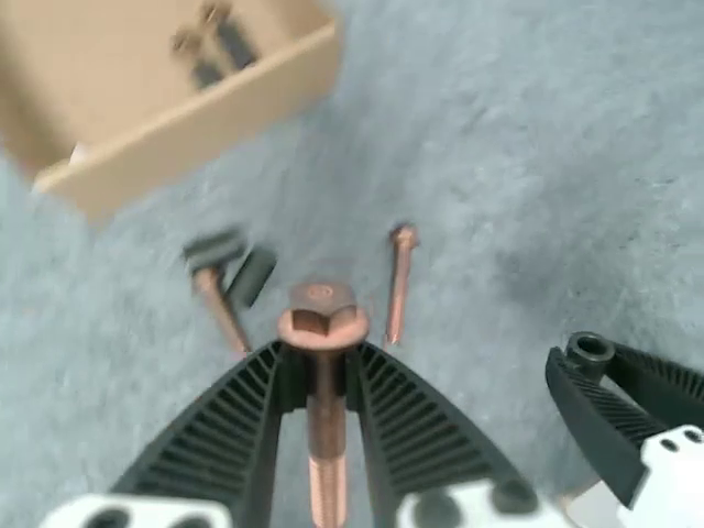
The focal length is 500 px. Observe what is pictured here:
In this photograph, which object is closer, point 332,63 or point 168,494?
point 168,494

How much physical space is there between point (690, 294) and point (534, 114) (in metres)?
0.166

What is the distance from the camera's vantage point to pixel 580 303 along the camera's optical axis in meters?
0.337

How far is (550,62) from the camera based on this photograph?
0.375 meters

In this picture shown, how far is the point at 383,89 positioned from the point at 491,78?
81mm

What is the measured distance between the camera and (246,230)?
1.070 ft

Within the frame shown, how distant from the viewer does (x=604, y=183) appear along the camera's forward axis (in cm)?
35.8

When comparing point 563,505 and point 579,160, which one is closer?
point 563,505

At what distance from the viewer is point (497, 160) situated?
0.354 meters

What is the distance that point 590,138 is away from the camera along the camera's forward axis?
36.4cm

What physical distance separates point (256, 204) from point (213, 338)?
0.301ft

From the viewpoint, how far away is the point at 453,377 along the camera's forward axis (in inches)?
12.56

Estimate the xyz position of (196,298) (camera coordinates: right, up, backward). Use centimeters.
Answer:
(-9.7, -2.2, -31.4)

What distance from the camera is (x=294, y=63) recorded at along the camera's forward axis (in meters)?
0.286

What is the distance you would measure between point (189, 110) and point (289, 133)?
89 millimetres

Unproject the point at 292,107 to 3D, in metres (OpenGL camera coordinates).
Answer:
(-0.039, 0.105, -0.332)

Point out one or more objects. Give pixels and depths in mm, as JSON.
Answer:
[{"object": "bolt", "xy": [321, 322], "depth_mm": 118}]

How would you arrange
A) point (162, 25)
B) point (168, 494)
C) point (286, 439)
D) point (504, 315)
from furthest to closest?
point (162, 25), point (504, 315), point (286, 439), point (168, 494)
